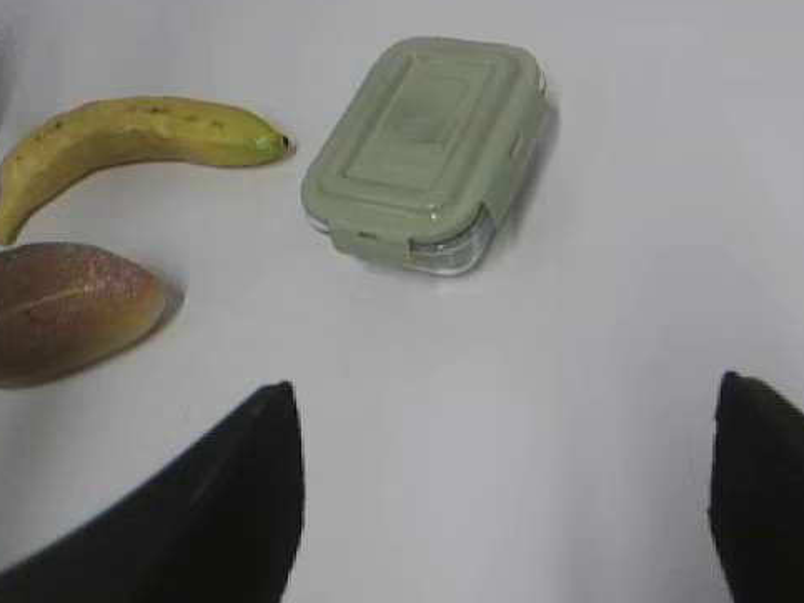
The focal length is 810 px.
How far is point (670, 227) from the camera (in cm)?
44.0
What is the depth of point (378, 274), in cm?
45.2
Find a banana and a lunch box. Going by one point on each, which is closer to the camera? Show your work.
Banana: at (135, 140), depth ≈ 51.2 cm
Lunch box: at (423, 149), depth ≈ 42.0 cm
Depths: 42.0 < 51.2
Closer to the camera: lunch box
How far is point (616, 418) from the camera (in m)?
0.382
